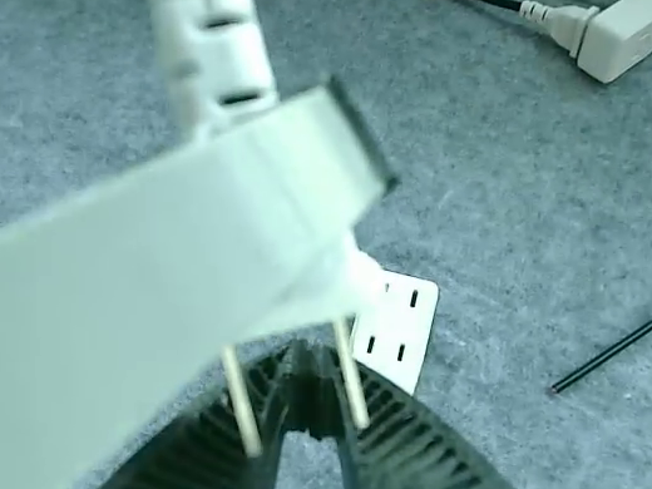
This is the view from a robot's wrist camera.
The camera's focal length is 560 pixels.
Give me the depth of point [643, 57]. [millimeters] Its depth is about 269 mm.
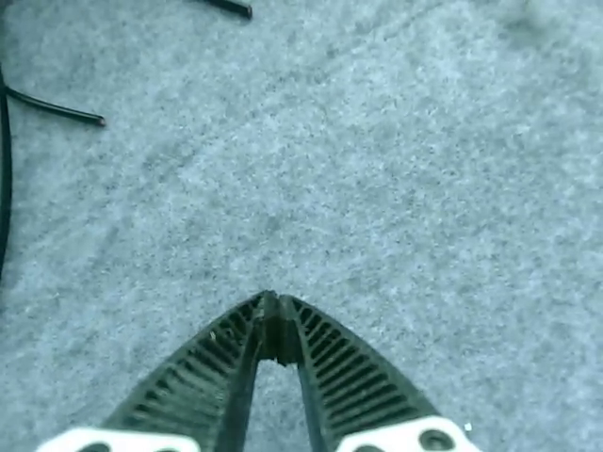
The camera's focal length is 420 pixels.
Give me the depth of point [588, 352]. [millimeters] Its depth is about 134 mm.
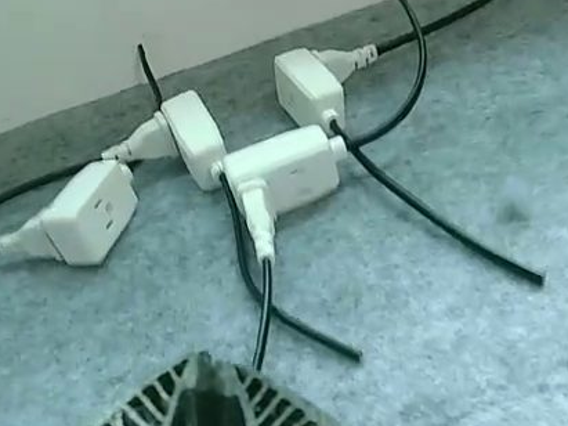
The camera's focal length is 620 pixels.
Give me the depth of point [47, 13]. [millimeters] Its depth is about 462 mm.
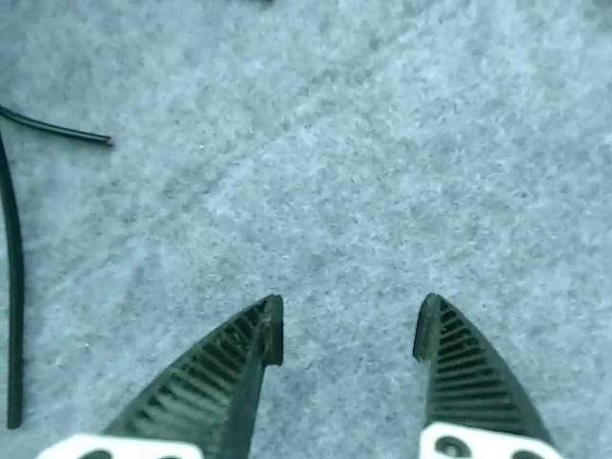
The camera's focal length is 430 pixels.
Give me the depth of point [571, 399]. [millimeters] Its depth is about 126 mm.
